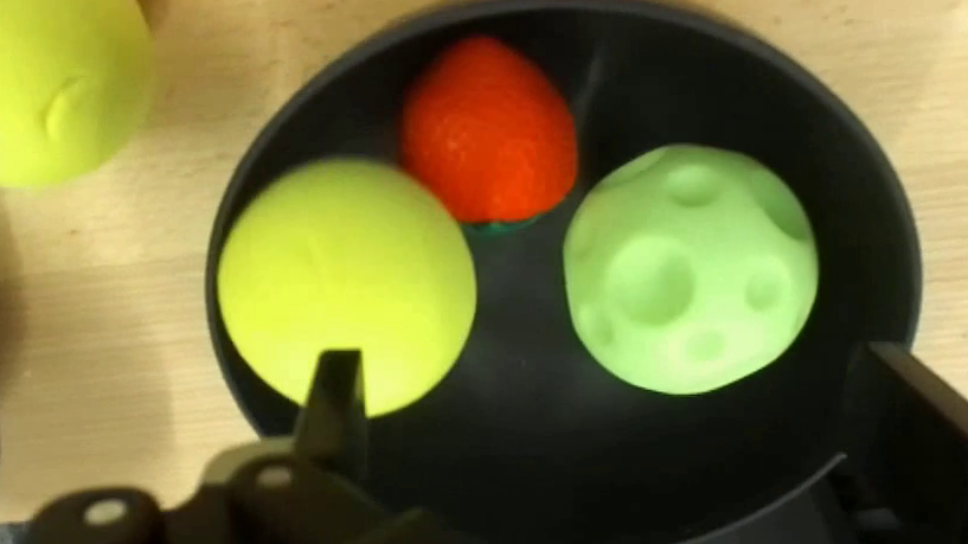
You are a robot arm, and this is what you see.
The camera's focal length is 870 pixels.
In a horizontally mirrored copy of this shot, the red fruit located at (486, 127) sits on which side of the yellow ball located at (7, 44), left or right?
Left
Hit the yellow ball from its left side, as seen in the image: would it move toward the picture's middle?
Yes
